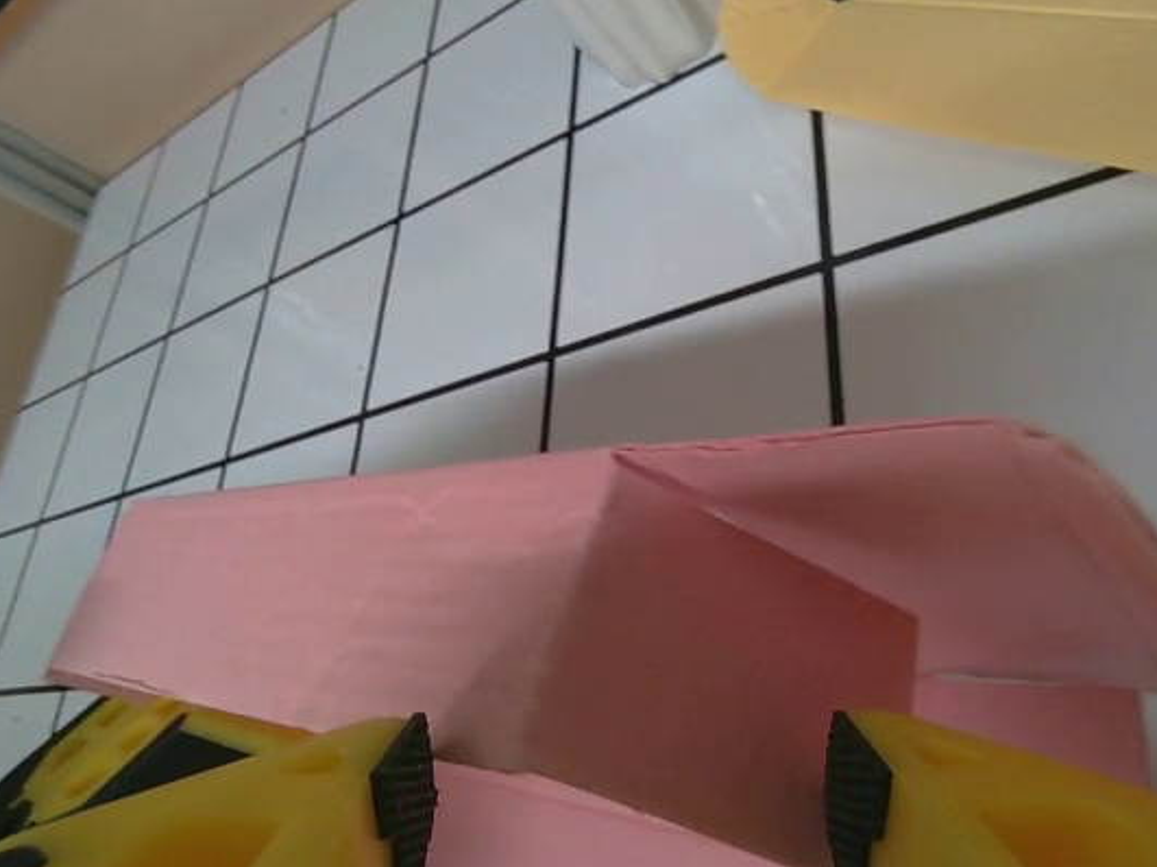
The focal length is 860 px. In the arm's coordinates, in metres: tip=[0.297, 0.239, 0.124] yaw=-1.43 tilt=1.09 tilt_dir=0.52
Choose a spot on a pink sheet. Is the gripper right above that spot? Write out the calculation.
Pink sheet: pixel (632, 624)
Spot straight below the gripper: (628, 760)
Gap right in the image ≈ 0.003 m
Gap up in the image ≈ 0.014 m
Image right, in the arm's axes = (cos(yaw), sin(yaw)) = (cos(-1.43), sin(-1.43)) = (0.140, -0.990)
Image up, in the arm's axes = (-sin(yaw), cos(yaw)) = (0.990, 0.140)
Move = gap right × image right + gap up × image up = 0.003 × (0.140, -0.990) + 0.014 × (0.990, 0.140) = (0.014, -0.001) m
Goal = tip + move = (0.297, 0.239) + (0.014, -0.001) = (0.311, 0.238) m
Distance to move = √(0.014² + (-0.001)²) = 0.014 m
Lined up (within 0.02 m)? 0.014 < 0.02, so yes
